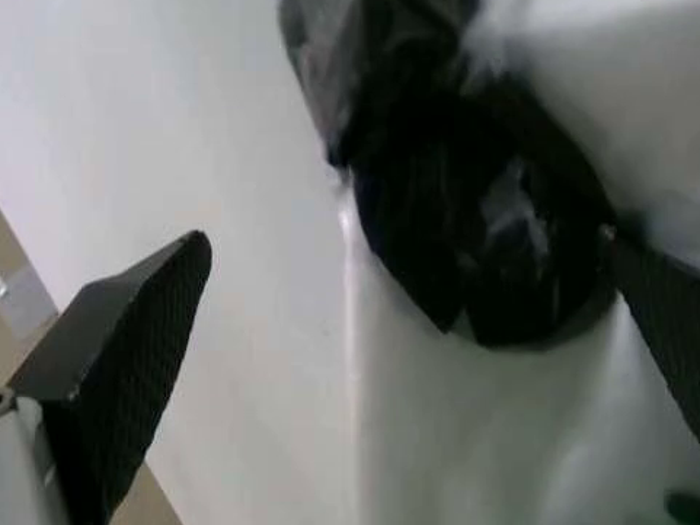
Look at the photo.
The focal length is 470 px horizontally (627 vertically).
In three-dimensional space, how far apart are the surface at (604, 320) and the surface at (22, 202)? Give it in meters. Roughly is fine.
approximately 0.75 m

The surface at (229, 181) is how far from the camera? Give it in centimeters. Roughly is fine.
approximately 25 cm

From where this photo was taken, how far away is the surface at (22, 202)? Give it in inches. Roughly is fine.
approximately 26 in

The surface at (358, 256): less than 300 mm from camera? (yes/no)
yes

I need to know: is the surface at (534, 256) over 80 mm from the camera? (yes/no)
yes

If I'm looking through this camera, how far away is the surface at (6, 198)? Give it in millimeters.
approximately 731 mm

